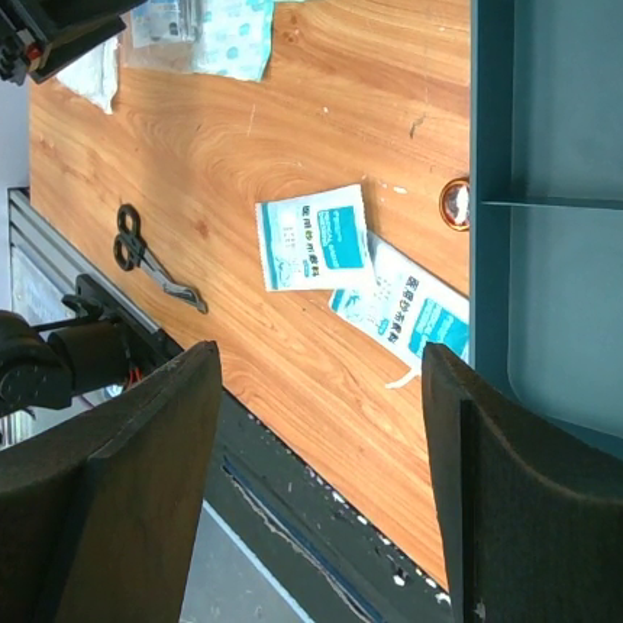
Q: Please report the left/right offset of the gauze pack seen at (310, 225) from the gripper. I need it in mm. Return JSON. Use signs: + is left.
A: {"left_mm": 16}
Q: Ignoring left-right and up-down, how far ahead of the fingers along the tool axis is the gauze pack seen at (310, 225), in mm? Return JSON.
A: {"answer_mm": 187}
